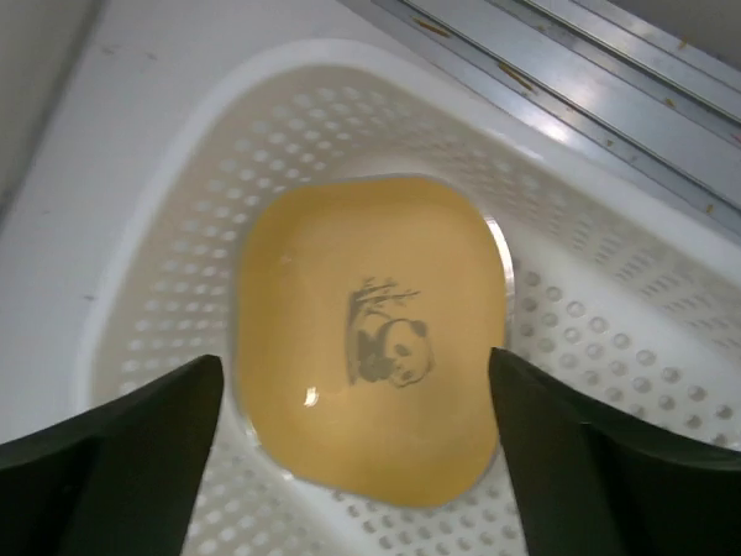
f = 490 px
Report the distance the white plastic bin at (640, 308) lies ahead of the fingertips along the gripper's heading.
5 cm.
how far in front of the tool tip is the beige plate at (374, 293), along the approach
8 cm.
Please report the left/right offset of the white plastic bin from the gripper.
12 cm to the right.
